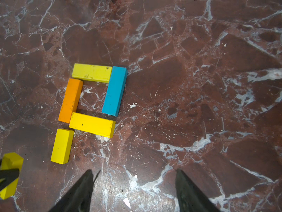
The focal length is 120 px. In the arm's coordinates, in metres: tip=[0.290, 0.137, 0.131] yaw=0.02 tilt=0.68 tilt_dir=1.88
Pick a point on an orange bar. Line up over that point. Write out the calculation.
Orange bar: at (70, 101)
Where the gripper would land: (149, 150)
Gap right in the image: about -0.161 m
Gap up in the image: about 0.087 m
Image right, in the arm's axes = (cos(yaw), sin(yaw)) = (cos(0.02), sin(0.02)) = (1.000, 0.020)
Image up, in the arm's axes = (-sin(yaw), cos(yaw)) = (-0.020, 1.000)
Move = gap right * image right + gap up * image up = -0.161 * (1.000, 0.020) + 0.087 * (-0.020, 1.000) = (-0.163, 0.084) m
New position = tip + move = (0.290, 0.137) + (-0.163, 0.084) = (0.127, 0.221) m
Distance to move = sqrt((-0.163)^2 + 0.084^2) = 0.183 m
Lined up to begin with (within 0.02 m)? 0.183 >= 0.02, so no
